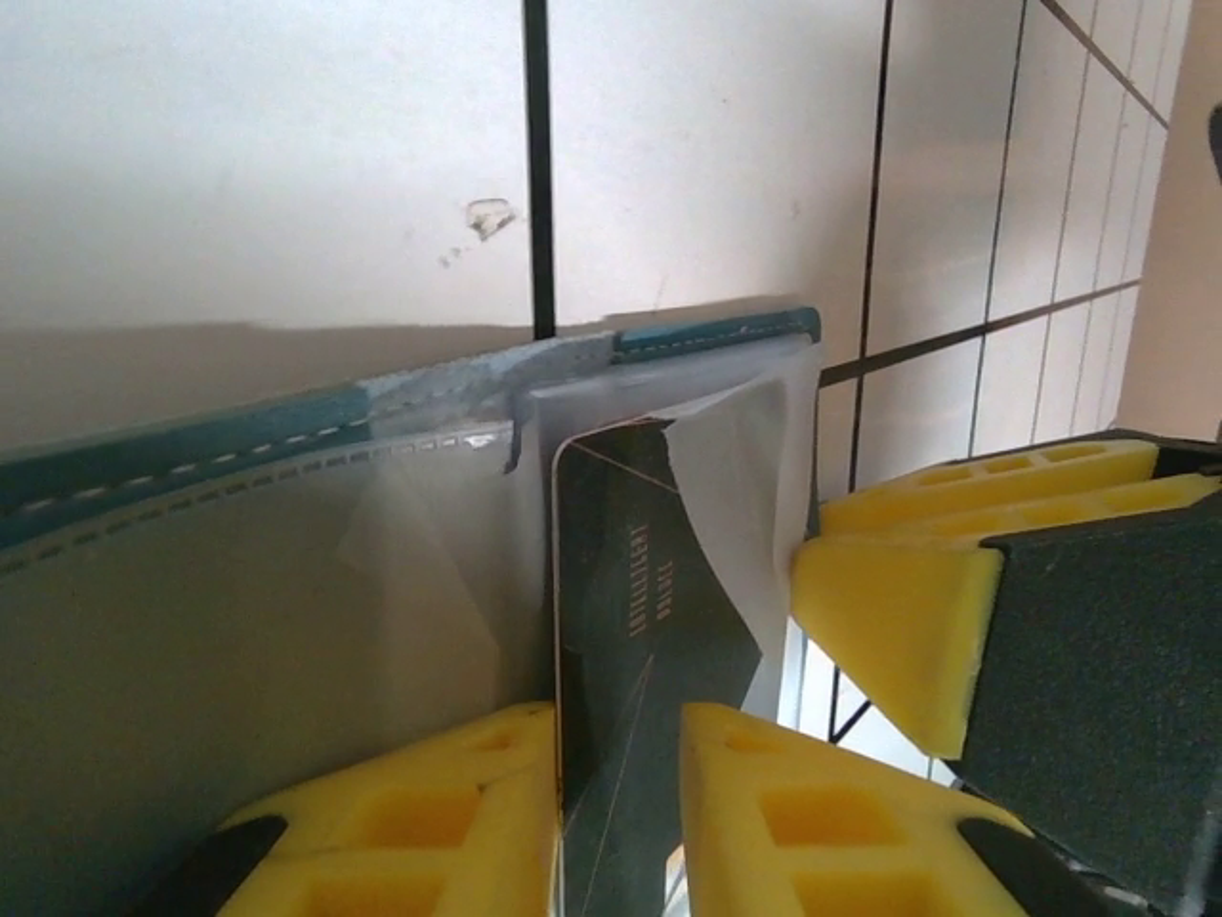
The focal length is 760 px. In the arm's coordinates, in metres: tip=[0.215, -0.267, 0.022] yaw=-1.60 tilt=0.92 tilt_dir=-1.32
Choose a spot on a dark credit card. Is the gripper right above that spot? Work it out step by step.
Dark credit card: at (640, 631)
Spot straight below the gripper: (597, 728)
Gap right in the image ≈ 0.009 m
Gap up in the image ≈ 0.011 m
Image right, in the arm's axes = (cos(yaw), sin(yaw)) = (cos(-1.60), sin(-1.60)) = (-0.029, -1.000)
Image up, in the arm's axes = (-sin(yaw), cos(yaw)) = (1.000, -0.029)
Move = gap right * image right + gap up * image up = 0.009 * (-0.029, -1.000) + 0.011 * (1.000, -0.029) = (0.011, -0.009) m
Goal = tip + move = (0.215, -0.267) + (0.011, -0.009) = (0.226, -0.276) m
Length of the move = sqrt(0.011^2 + (-0.009)^2) = 0.014 m
Lined up (within 0.02 m)? 0.014 < 0.02, so yes
